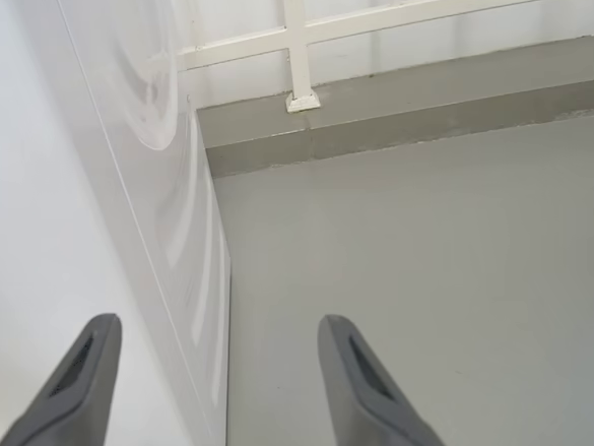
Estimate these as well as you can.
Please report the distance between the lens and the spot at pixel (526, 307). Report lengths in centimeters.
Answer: 70.8 centimeters
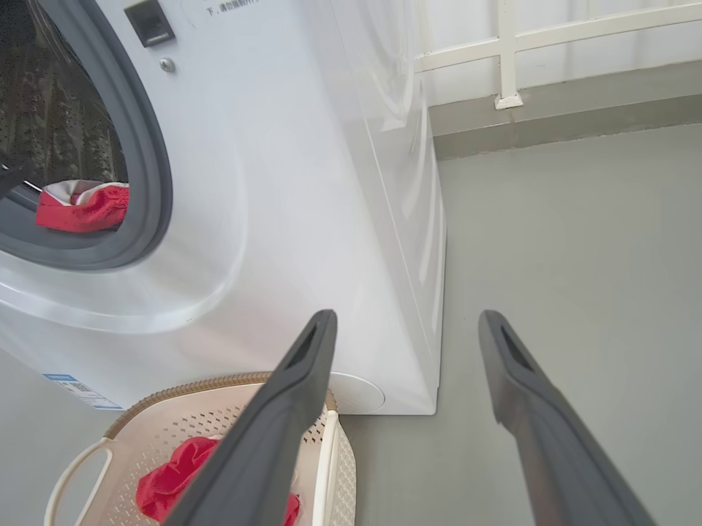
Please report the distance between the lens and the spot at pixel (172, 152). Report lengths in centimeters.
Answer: 28.6 centimeters
